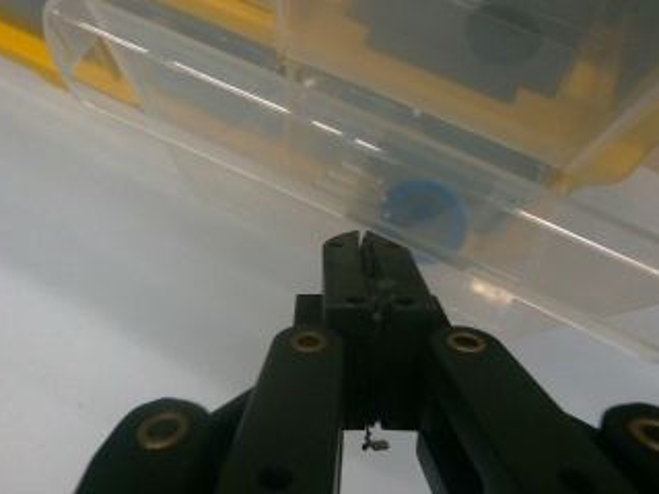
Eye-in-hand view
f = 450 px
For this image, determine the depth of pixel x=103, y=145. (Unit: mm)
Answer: 287 mm
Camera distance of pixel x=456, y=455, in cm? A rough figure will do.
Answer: 7 cm
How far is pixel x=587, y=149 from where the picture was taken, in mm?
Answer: 159 mm
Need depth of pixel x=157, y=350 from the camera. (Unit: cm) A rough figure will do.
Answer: 25 cm
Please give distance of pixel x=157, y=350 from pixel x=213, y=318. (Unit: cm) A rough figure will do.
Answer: 3 cm
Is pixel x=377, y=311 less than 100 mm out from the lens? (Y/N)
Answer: Y
